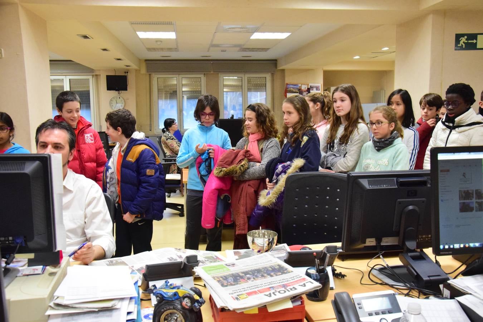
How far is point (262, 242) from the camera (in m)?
1.524
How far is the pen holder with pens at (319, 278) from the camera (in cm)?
129.6
